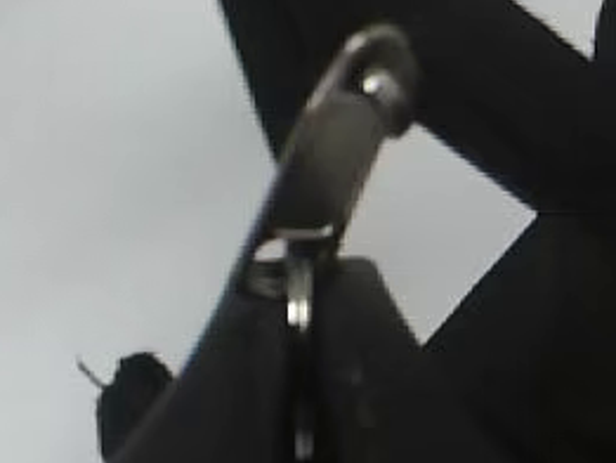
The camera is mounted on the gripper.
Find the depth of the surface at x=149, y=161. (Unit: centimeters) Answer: 38.1 cm, roughly.
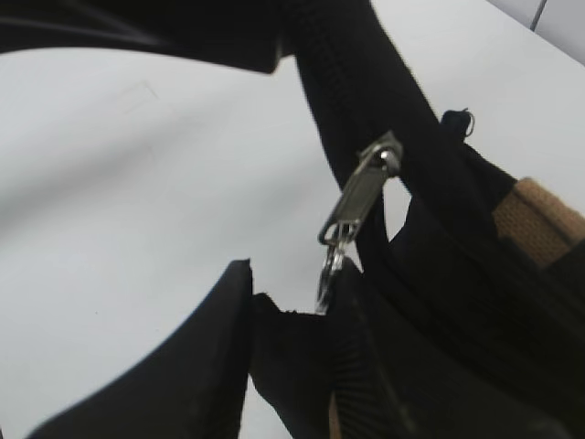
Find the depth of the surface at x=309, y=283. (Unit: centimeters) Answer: 34.0 cm, roughly.
